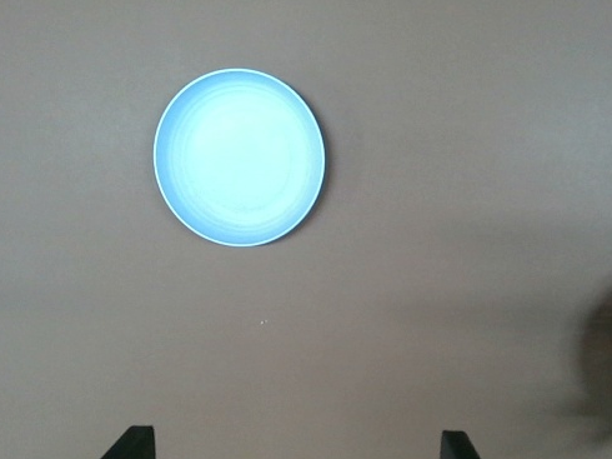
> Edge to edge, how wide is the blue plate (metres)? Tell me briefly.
Best guess: 0.197 m.
